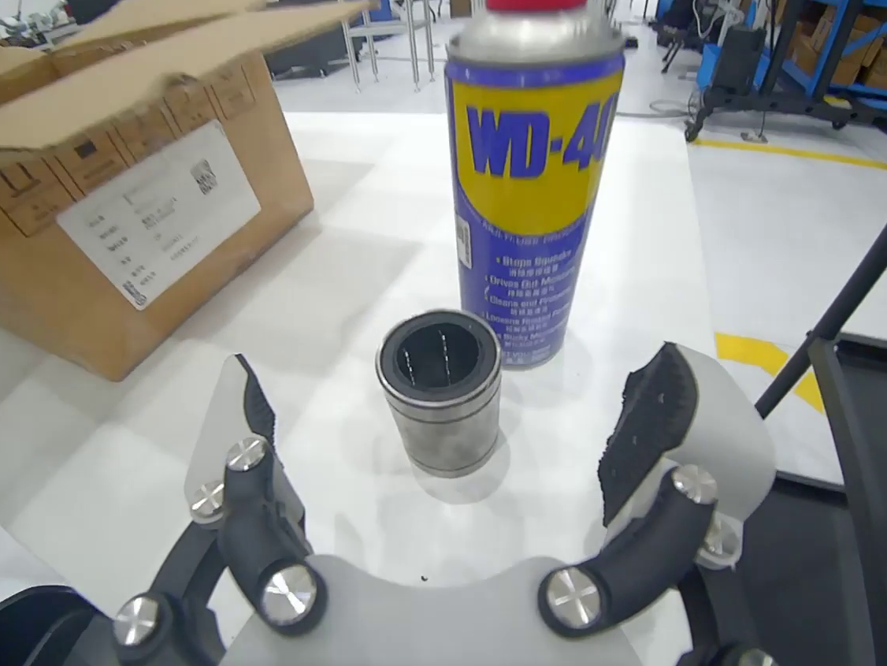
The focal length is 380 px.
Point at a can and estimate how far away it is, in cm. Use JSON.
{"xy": [533, 84], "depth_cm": 11.7}
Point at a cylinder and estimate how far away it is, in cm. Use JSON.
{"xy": [439, 362], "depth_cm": 18.4}
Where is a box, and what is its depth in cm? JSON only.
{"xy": [116, 191], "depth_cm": 22.1}
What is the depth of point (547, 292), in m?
0.184
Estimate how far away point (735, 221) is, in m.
1.367
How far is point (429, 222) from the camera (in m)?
0.346
